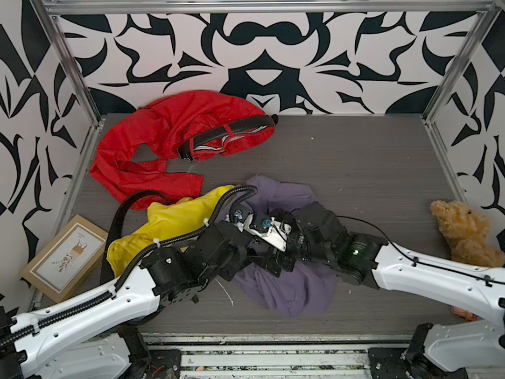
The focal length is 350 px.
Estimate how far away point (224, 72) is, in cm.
113.3
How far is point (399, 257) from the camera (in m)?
0.554
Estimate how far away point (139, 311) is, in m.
0.506
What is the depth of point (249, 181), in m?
0.985
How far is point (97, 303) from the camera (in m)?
0.469
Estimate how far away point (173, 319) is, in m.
0.818
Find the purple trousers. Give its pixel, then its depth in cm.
(307, 287), 79.1 cm
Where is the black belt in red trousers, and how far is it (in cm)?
(186, 151), 103.1 cm
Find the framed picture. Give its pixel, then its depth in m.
(64, 261), 0.895 m
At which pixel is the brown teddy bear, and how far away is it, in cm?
(465, 230), 87.7 cm
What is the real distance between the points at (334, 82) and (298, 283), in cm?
66.6
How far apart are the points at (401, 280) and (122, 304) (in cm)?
40.9
